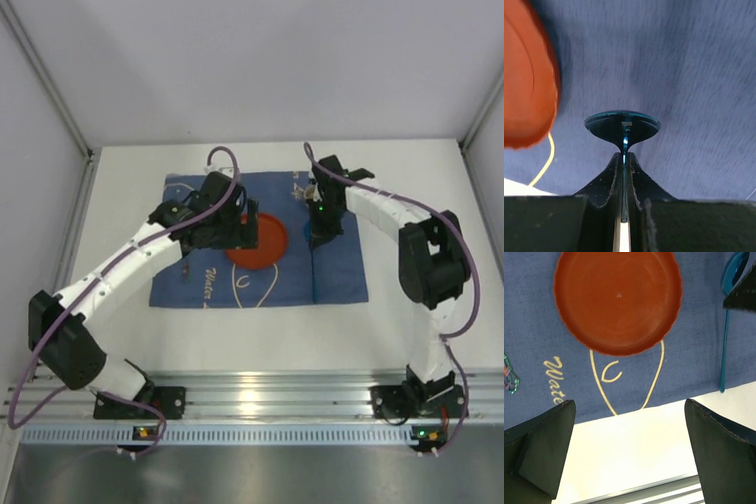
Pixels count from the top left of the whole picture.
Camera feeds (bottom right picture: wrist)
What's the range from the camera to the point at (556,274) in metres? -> 0.26
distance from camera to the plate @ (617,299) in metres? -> 0.29
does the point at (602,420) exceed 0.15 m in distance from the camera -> yes
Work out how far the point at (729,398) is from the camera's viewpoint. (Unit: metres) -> 0.37
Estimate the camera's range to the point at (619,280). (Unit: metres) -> 0.29
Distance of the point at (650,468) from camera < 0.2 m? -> no
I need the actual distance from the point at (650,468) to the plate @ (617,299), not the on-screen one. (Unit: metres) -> 0.30
